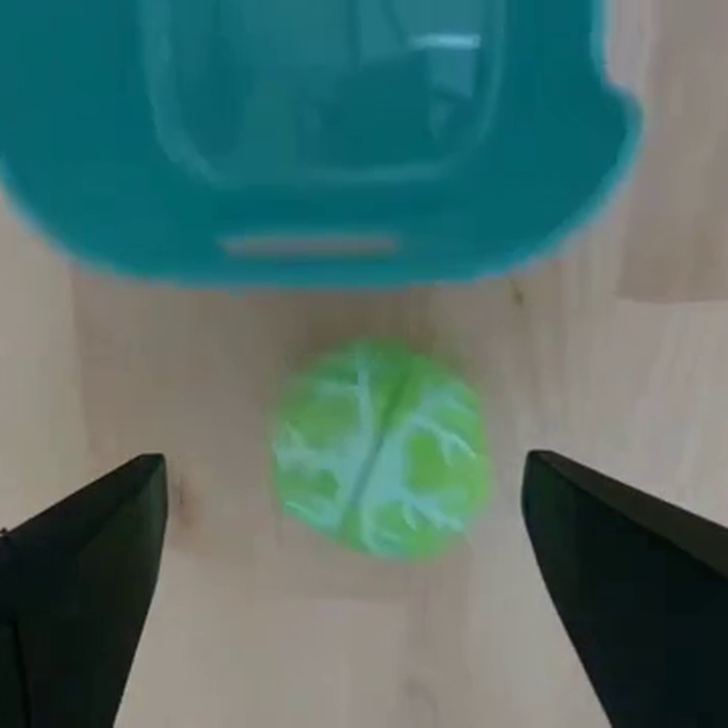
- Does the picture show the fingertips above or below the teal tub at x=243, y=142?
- Below.
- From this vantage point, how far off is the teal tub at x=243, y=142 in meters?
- Approx. 0.155 m.
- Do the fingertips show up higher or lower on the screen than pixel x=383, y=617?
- Higher.
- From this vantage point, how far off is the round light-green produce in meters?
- Approx. 0.135 m.
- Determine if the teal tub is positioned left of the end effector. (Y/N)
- Y.
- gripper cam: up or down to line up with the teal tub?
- Up.
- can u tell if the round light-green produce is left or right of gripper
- Right.
